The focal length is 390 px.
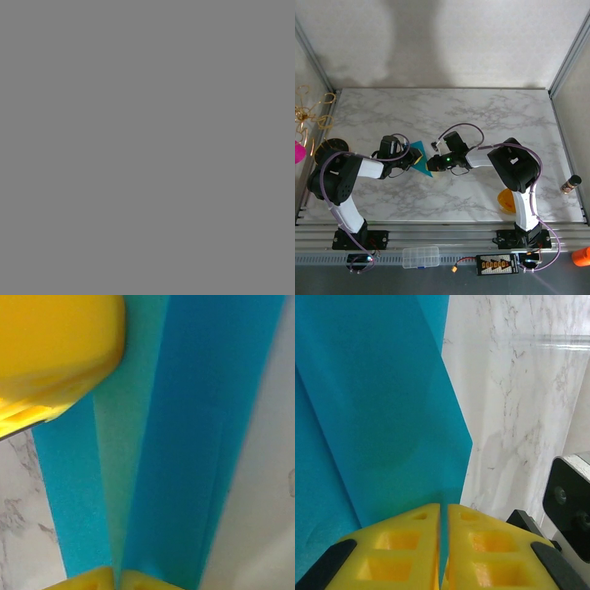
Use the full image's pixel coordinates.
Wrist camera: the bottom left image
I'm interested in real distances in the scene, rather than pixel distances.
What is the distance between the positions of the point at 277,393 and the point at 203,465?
20 millimetres

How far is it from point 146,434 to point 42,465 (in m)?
0.064

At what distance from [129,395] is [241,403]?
0.075 ft

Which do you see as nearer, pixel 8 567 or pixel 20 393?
pixel 20 393

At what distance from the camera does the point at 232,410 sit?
79mm

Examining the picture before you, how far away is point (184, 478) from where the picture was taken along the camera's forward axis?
82mm

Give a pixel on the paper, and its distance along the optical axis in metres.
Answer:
[194,378], 0.077 metres

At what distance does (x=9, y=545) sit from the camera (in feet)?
0.490

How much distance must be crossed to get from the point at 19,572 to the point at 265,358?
0.118 metres

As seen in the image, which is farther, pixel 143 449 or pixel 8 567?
pixel 8 567

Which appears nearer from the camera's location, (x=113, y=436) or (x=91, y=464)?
(x=113, y=436)

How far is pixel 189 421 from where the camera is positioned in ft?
0.259

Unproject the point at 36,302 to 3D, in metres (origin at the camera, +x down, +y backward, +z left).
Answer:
(-0.021, -0.056, 0.017)

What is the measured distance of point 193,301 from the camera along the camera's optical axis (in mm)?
73

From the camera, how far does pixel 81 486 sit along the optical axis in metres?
0.116

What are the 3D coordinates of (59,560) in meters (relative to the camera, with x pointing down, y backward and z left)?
(0.039, -0.125, 0.029)

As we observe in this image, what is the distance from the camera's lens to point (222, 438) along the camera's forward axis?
80mm

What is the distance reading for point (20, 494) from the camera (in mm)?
145
